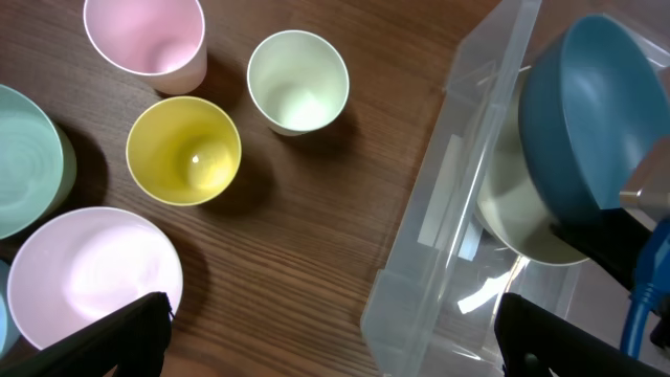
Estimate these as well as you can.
To get the yellow cup at (182, 147) farther from the gripper, should someone slide it left or right in the camera image?
Answer:
Left
Does the pink bowl at (96, 260) appear somewhere other than right of the photo's centre?
Answer:
Yes
If the two vertical halves of the frame changed places, would the part of the pink bowl at (96, 260) be found to the left of the centre line?
Answer:
No
